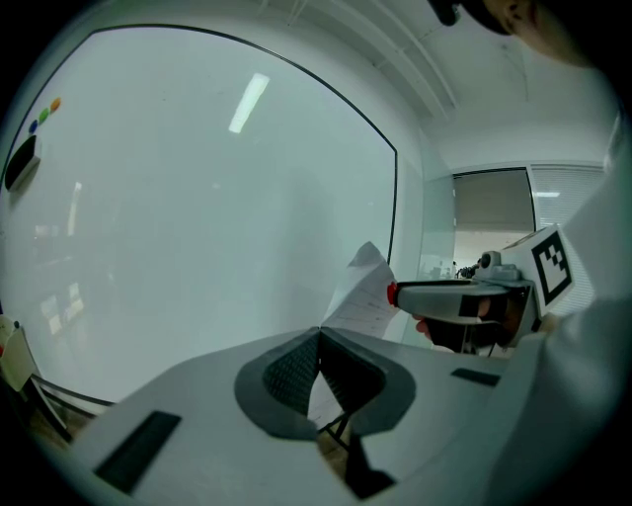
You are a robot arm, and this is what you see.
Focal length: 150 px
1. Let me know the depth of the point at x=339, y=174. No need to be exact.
~35 cm
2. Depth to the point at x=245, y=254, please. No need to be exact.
~24 cm
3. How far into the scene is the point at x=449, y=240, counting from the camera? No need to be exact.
~111 cm
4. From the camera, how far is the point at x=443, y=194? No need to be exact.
~100 cm
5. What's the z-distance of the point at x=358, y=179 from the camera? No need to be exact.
~40 cm
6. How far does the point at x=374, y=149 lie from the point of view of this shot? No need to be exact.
~43 cm
